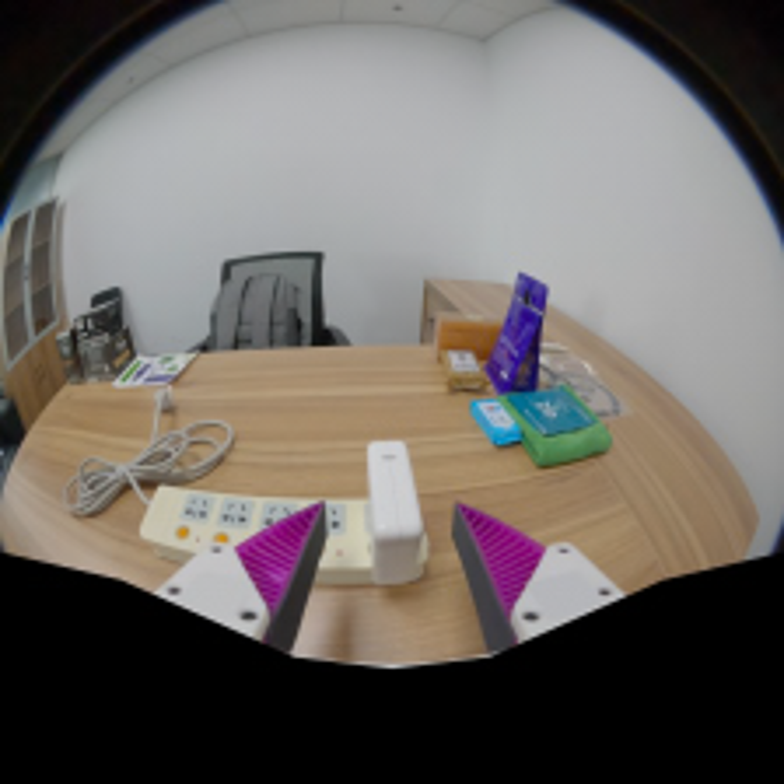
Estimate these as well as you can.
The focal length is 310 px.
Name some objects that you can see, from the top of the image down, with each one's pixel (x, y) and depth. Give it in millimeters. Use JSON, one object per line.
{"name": "black office chair", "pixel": [302, 271], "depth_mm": 1041}
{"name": "wooden cabinet", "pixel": [439, 295], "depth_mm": 1078}
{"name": "gray backpack", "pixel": [250, 313], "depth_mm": 912}
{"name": "purple snack bag", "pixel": [512, 365], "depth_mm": 453}
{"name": "clear plastic bag", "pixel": [558, 365], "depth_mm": 583}
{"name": "brown small package", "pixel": [463, 369], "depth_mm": 488}
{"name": "white power adapter", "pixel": [162, 400], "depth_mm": 374}
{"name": "blue small packet", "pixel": [551, 411], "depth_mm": 397}
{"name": "blue small packet", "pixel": [491, 418], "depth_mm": 394}
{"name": "green packet", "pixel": [568, 446], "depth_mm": 345}
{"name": "white power adapter", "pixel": [393, 502], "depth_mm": 161}
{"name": "white power strip", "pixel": [176, 523], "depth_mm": 203}

